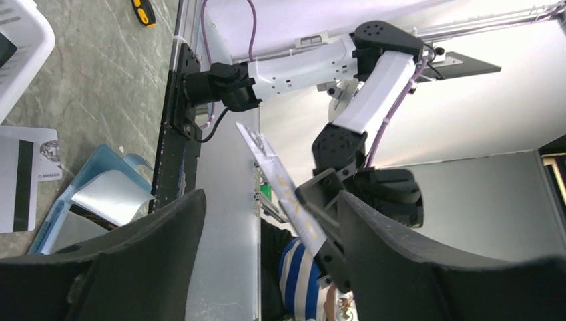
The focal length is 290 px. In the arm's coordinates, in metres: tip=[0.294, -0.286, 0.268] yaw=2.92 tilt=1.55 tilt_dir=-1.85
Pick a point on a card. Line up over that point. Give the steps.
Card: at (42, 136)
Going straight down, the gripper lands: left of the image
Offset right in the image ≈ 0.024 m
Offset up in the image ≈ 0.116 m
Image right, in the arm's axes = (cos(yaw), sin(yaw)) = (cos(2.92), sin(2.92)) = (-0.976, 0.220)
Image up, in the arm's axes = (-sin(yaw), cos(yaw)) = (-0.220, -0.976)
Move = offset right · image right + offset up · image up = 0.024 · (-0.976, 0.220) + 0.116 · (-0.220, -0.976) = (-0.049, -0.108) m
New position = tip + move = (0.294, -0.286) + (-0.049, -0.108) = (0.245, -0.394) m
Length of the move = √((-0.049)² + (-0.108)²) = 0.119 m
Lined up before the move (within 0.02 m)? 0.119 ≥ 0.02, so no
